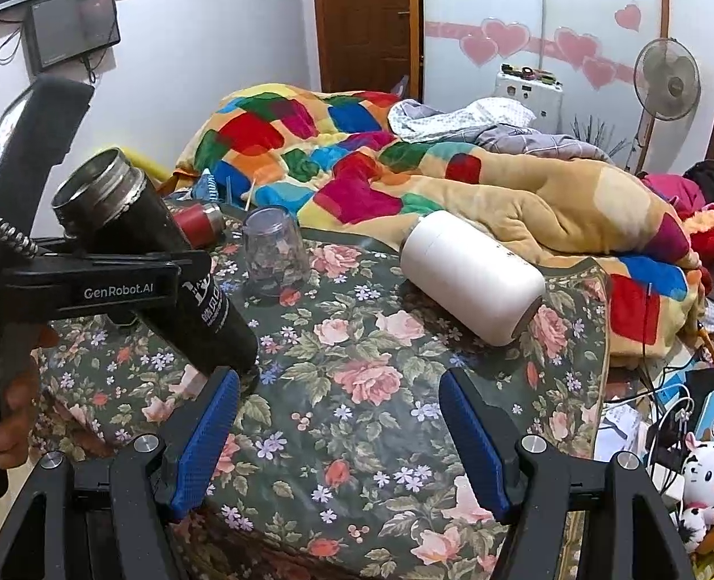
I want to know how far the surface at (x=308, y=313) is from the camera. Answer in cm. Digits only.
36.7
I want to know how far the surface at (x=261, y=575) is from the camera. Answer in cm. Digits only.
27.4
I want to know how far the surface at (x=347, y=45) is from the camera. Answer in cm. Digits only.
229.8
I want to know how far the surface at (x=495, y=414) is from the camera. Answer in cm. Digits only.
9.0
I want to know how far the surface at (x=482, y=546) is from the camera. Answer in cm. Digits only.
19.7
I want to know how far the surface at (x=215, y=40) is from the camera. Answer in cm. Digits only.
148.1
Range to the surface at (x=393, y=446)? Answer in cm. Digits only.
26.4
